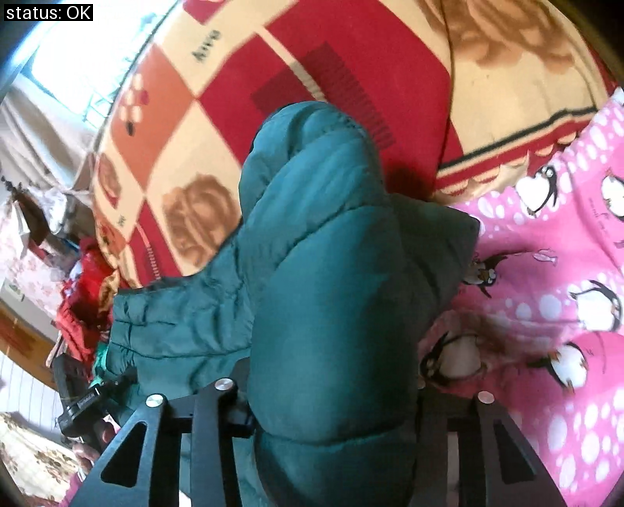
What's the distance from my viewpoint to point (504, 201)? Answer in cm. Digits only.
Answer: 15.0
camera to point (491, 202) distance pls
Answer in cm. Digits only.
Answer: 16.0
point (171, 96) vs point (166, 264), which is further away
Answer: point (166, 264)
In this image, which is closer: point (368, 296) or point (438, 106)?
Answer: point (368, 296)
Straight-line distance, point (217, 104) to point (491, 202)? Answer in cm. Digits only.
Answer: 32.5
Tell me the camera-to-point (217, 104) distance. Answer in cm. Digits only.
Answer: 23.0
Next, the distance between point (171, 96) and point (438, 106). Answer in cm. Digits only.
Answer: 35.7
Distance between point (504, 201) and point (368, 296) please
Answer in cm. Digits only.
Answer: 18.1
